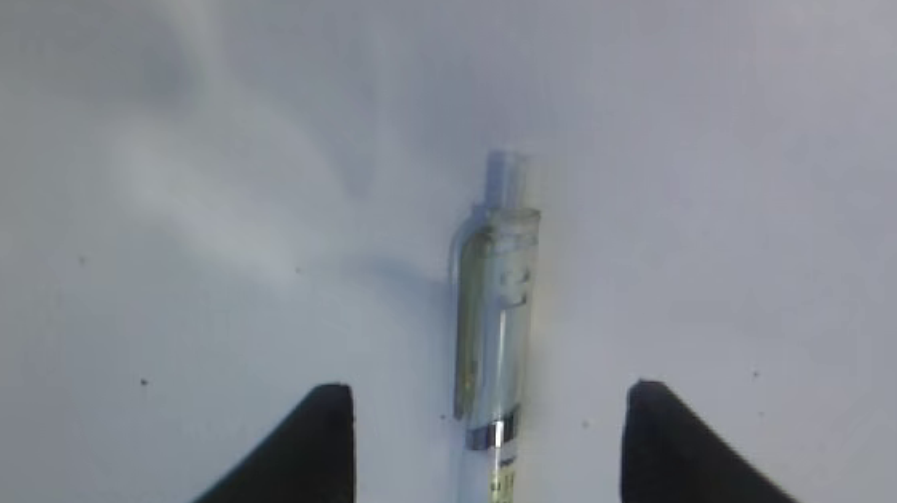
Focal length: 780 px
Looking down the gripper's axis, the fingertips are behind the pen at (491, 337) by 4 cm.
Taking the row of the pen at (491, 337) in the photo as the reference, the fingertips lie below it.
